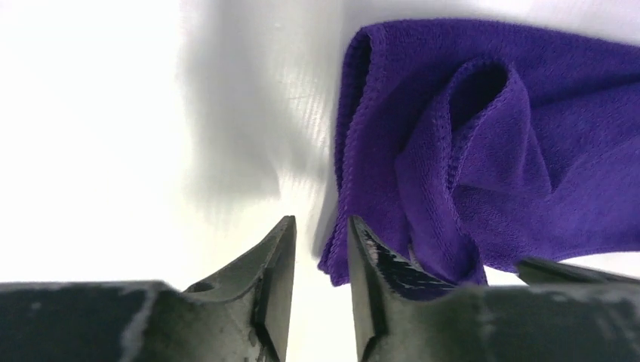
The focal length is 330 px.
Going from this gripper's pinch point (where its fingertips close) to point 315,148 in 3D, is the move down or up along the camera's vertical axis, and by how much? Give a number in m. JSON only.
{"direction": "up", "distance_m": 0.034}

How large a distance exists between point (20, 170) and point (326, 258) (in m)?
0.14

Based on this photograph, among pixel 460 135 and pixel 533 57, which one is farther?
pixel 533 57

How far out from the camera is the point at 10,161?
0.12 meters

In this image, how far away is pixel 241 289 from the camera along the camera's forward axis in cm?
7.2

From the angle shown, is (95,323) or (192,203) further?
(192,203)

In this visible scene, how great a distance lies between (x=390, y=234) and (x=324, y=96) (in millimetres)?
77

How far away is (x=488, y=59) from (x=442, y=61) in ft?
0.07

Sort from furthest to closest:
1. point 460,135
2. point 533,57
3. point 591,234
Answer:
point 591,234 > point 533,57 > point 460,135

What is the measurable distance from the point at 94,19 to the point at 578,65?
0.700 ft

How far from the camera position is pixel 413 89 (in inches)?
5.42

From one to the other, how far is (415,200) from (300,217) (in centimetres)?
6.0

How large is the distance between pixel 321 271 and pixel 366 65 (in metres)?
0.12

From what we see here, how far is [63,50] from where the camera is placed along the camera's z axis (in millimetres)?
105

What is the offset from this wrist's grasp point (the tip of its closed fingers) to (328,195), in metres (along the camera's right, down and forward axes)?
(0.004, -0.012, 0.019)

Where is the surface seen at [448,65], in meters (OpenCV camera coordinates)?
(0.052, -0.049, 0.137)

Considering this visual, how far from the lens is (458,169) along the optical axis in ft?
0.44

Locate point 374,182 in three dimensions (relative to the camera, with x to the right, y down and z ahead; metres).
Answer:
(0.023, 0.000, 0.154)

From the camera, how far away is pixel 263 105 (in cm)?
13.4

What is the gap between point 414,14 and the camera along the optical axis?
0.14 meters

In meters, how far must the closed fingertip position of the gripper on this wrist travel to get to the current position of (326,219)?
0.03

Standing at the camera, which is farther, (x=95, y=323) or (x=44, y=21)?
(x=44, y=21)

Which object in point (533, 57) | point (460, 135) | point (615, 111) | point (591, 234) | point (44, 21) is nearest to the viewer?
point (44, 21)

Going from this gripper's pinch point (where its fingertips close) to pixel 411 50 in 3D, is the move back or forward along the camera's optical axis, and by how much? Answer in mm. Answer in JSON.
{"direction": "back", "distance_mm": 22}

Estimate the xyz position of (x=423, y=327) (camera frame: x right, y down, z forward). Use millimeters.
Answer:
(13, 20, 44)

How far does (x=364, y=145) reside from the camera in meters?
0.14

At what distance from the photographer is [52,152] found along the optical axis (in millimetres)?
119
